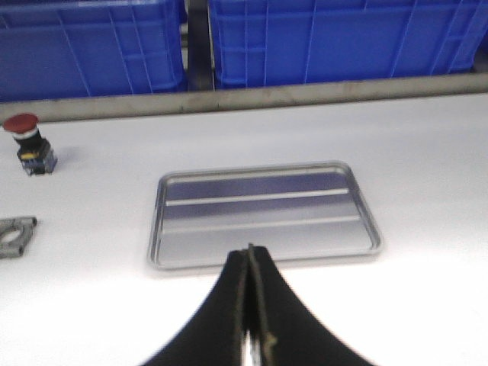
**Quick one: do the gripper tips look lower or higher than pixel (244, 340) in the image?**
The gripper tips are higher in the image.

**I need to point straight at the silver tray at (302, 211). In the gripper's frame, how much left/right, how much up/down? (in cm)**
It's 6.3 cm to the right and 11.6 cm down in the gripper's frame.

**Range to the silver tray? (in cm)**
It's roughly 42.2 cm from the lens.

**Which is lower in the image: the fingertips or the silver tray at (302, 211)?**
In the image, the fingertips appear lower than the silver tray at (302, 211).

